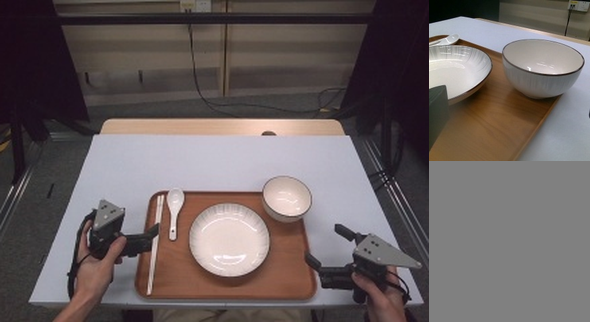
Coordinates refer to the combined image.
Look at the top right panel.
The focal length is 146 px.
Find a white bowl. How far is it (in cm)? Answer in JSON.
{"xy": [543, 69], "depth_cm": 26.6}
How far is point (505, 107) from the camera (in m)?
0.208
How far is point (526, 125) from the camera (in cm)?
18.4
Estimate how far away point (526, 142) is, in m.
0.157
